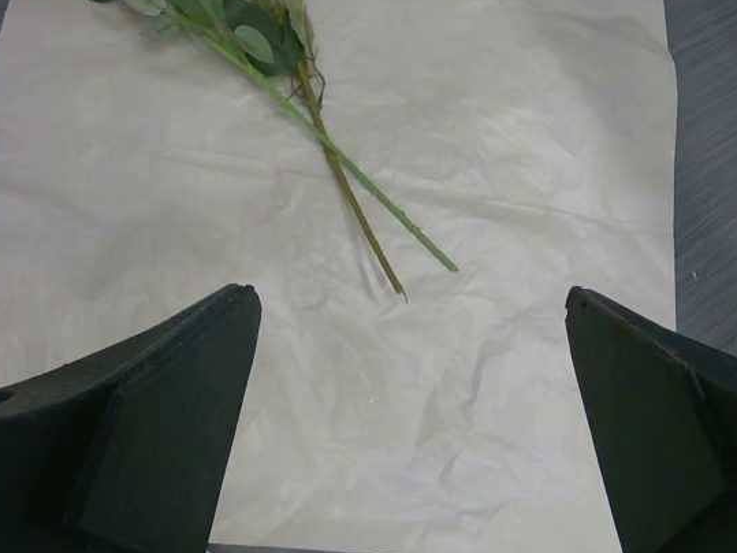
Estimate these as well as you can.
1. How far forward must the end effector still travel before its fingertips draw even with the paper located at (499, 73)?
32.7cm along the approach axis.
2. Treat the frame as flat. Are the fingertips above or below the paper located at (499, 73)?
The fingertips appear below the paper located at (499, 73) in the frame.
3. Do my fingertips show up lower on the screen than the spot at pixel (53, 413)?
No.
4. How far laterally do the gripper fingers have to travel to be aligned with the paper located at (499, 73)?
For the paper located at (499, 73): 7.3cm to the right.
